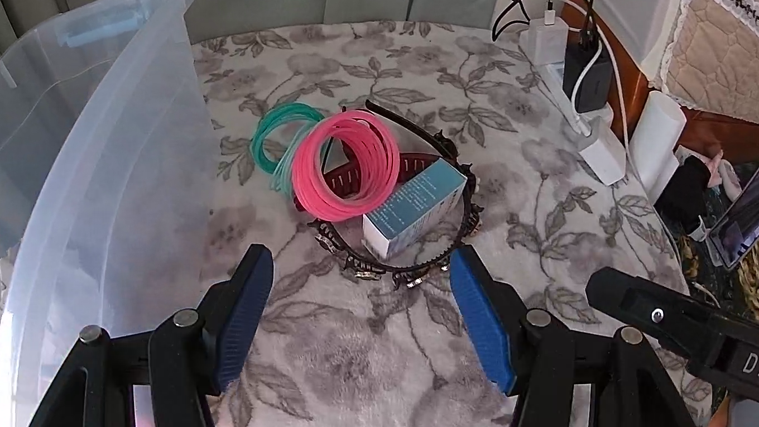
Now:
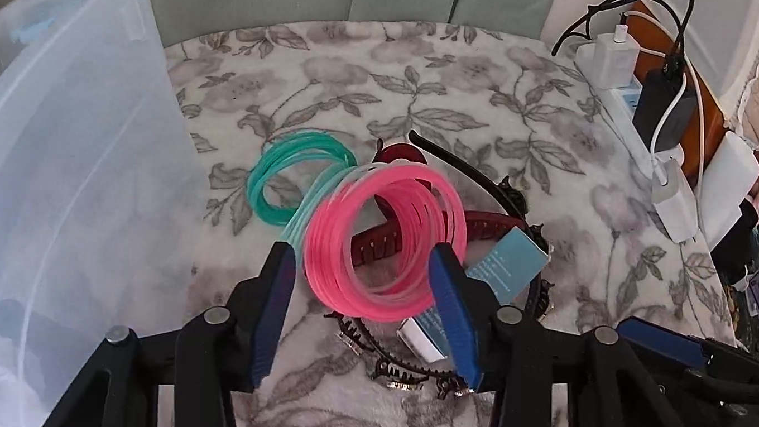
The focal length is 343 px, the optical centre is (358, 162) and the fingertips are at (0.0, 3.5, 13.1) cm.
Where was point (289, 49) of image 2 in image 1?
[276, 49]
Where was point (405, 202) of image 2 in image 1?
[358, 142]
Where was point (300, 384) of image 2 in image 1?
[292, 284]
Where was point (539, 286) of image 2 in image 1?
[469, 208]
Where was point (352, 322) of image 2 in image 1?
[328, 228]
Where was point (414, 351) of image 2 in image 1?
[375, 255]
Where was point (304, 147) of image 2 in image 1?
[288, 113]
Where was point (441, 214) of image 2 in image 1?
[384, 149]
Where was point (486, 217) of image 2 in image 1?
[423, 157]
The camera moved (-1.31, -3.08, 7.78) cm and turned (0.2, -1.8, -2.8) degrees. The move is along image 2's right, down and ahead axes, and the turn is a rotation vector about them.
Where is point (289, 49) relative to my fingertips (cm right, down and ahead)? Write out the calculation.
In image 1: (276, 49)
Lens distortion: small
Corrected for the turn = (276, 49) rotated by (-0.2, 1.8, 2.8) degrees = (293, 48)
Parallax in x = 293 − 289 = 4 px, too small to triangulate
Depth ≈ 33.5 cm
Right of the camera ≈ -7.1 cm
Down from the camera ≈ -11.7 cm
Offset = (right, down, depth) − fingertips = (-7.1, -11.7, 33.5) − (0.0, 3.5, 13.1) = (-7.1, -15.2, 20.4) cm
Would closing now pinch that exact spot? no
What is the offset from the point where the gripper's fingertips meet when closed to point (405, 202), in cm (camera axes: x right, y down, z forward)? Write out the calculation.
In image 1: (358, 142)
Lens distortion: small
Corrected for the turn = (358, 142) rotated by (-0.2, 1.8, 2.8) degrees = (370, 143)
Parallax in y = 143 − 202 = -59 px
Pixels from centre = 143 − 162 = -19 px
Depth = (focal length × move down − pixels from centre × move ahead) ÷ parallax = (343 × (-3.08) − (-19) × 7.78) ÷ (-59) = (-1056.44 − (-147.82)) ÷ (-59) = -908.62 ÷ (-59) = 15.4 cm
Right of the camera = (x − centre x) × depth ÷ focal length = (405 − 358) × 15.4 ÷ 343 = 2.1 cm
Down from the camera = (y − centre y) × depth ÷ focal length = (202 − 162) × 15.4 ÷ 343 = 1.8 cm
Offset = (right, down, depth) − fingertips = (2.1, 1.8, 15.4) − (0.0, 3.5, 13.1) = (2.1, -1.7, 2.3) cm
Would closing now pinch that exact spot? no
